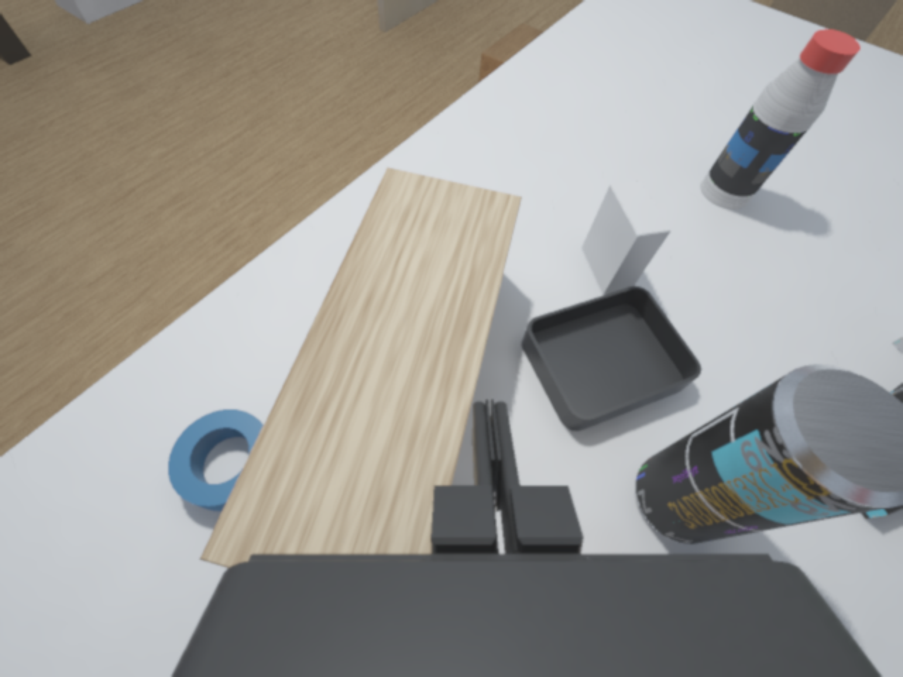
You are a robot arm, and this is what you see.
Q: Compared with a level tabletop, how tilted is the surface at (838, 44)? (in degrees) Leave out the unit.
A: 0
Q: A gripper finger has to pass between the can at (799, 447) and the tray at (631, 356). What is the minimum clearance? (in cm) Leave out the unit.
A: 3.1
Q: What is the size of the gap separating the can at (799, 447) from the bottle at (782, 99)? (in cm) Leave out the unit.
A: 24.1
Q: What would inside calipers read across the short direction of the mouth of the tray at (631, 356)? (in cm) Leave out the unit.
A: 7.3
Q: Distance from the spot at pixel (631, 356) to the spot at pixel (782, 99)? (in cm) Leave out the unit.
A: 21.3
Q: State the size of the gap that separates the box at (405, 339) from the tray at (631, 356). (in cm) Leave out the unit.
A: 2.4
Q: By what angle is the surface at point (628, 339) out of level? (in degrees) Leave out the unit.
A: 0
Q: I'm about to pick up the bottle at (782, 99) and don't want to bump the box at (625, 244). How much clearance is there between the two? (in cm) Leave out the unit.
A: 11.5
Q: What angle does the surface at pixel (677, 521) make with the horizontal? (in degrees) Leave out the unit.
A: 90
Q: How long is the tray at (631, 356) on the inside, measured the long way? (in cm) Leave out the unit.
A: 9.3
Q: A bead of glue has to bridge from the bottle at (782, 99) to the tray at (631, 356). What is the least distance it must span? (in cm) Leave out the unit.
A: 14.7
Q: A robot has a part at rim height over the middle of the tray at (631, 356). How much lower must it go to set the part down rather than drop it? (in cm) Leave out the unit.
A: 2.0
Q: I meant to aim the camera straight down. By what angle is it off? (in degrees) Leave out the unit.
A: 30
